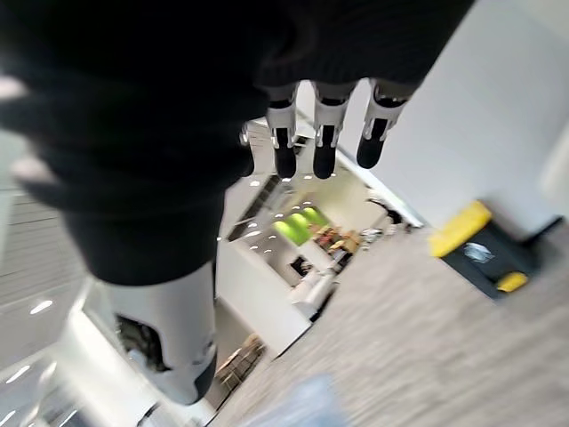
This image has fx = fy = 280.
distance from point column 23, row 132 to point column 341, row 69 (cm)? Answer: about 9.6 cm
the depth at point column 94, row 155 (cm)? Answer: about 8.0 cm
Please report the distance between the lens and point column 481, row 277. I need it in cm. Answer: about 129.0 cm
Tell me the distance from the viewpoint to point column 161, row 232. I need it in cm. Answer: about 10.0 cm
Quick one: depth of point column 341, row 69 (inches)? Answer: about 3.0 in
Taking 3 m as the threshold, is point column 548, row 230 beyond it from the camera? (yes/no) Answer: no
